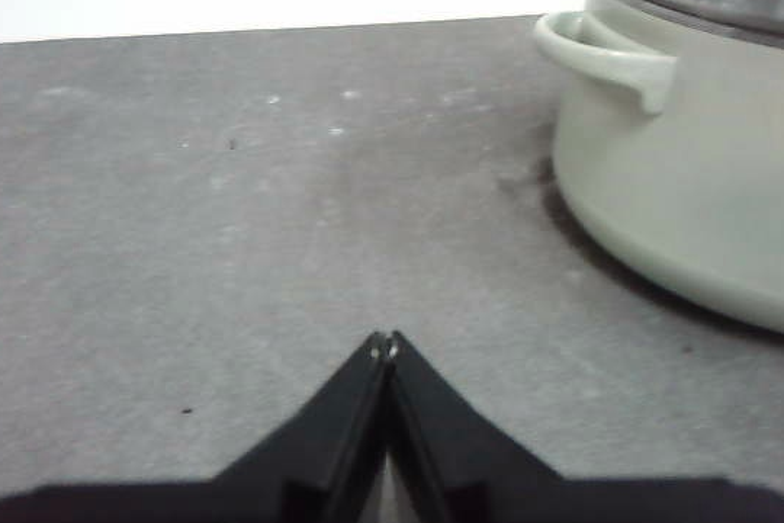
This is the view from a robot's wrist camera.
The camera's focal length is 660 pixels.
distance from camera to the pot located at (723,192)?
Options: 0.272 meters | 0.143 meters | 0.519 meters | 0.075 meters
0.272 meters
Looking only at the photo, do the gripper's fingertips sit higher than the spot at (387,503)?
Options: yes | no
yes
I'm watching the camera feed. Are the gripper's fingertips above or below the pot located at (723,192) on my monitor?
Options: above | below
below
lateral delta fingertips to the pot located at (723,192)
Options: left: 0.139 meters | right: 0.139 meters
right: 0.139 meters
